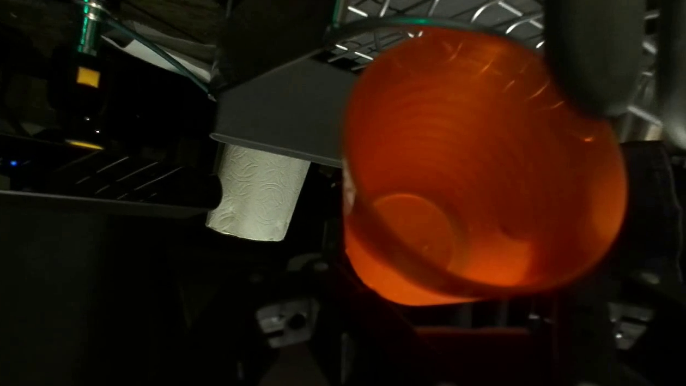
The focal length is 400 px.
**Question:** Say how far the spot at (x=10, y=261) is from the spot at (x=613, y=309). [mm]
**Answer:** 1375 mm

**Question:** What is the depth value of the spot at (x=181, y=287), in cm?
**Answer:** 92.0 cm

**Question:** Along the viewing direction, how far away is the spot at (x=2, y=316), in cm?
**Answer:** 106.6 cm

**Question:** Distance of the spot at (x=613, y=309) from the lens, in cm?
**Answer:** 10.3 cm

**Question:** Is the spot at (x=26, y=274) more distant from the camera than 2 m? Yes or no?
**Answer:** no

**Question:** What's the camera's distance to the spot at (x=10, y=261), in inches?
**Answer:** 42.3 in

